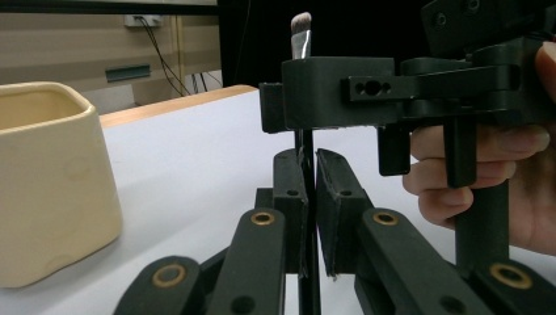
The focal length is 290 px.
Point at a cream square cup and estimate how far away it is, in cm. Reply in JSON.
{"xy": [60, 211], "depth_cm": 17.5}
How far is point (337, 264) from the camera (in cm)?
8.2
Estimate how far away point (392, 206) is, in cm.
29.3
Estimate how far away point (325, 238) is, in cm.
8.3
